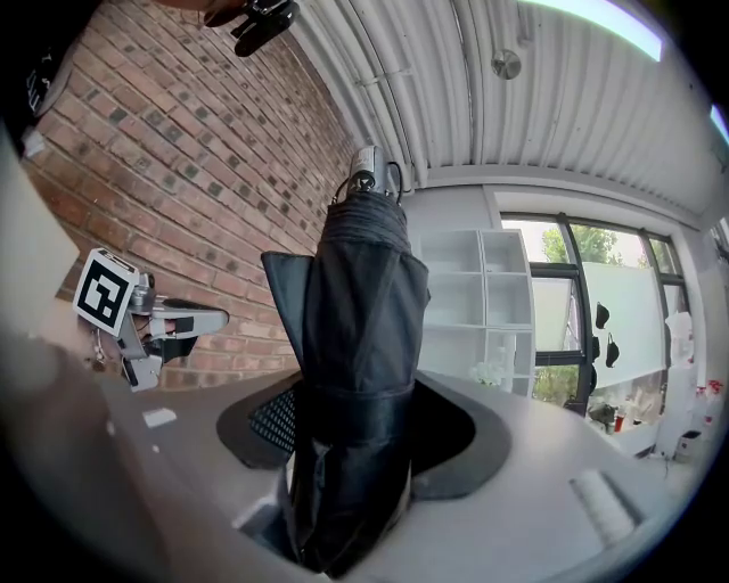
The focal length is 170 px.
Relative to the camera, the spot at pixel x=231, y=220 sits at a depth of forty-three centimetres.
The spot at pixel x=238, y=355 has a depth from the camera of forty-six centimetres.
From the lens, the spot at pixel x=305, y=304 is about eight centimetres away.
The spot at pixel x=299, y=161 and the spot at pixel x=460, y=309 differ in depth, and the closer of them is the spot at pixel x=299, y=161.
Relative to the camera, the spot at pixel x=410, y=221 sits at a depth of one hundred fifty-eight centimetres.
